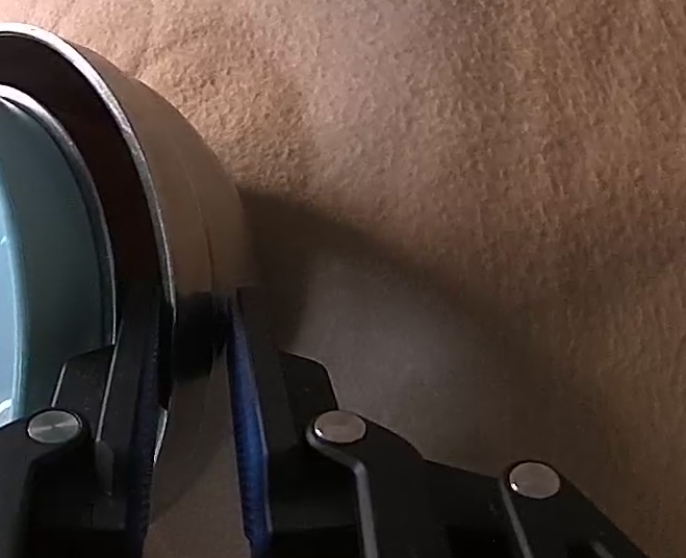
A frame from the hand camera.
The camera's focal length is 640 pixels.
Prompt: With the surface at column 529, row 329 as zero, what's the depth of the surface at column 289, row 309?
Response: 1 inch

Prompt: What's the range from the camera to the surface at column 58, row 408?
Response: 3 inches

Prompt: I'm wondering how far the surface at column 58, row 408 is from the surface at column 556, row 67.
Response: 6 inches

Prompt: Tell me the distance from the viewpoint to the surface at column 468, row 34.
Response: 6 inches

Prompt: am i right that the surface at column 188, row 360 is further from camera than the surface at column 556, row 67
Response: no

Prompt: Could you estimate how far the surface at column 115, row 195 is from the camera?
Response: 5 inches

